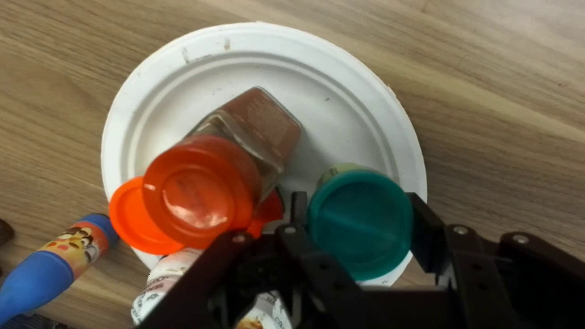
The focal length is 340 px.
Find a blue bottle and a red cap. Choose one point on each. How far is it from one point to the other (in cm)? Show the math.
Blue bottle: pixel (46, 278), depth ≈ 21.2 cm
Red cap: pixel (196, 191), depth ≈ 12.3 cm
Offset in the image plane ≈ 13.6 cm
Depth offset = 21.2 - 12.3 = 8.9 cm
Total distance = √(offset in the image plane² + depth offset²) = √(13.6² + 8.9²) = 16.3 cm
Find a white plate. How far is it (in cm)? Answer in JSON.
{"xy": [361, 96], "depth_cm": 18.8}
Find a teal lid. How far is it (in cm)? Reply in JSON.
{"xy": [361, 224], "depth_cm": 15.6}
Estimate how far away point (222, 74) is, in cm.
20.8
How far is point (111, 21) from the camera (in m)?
0.212
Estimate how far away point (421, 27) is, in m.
0.188
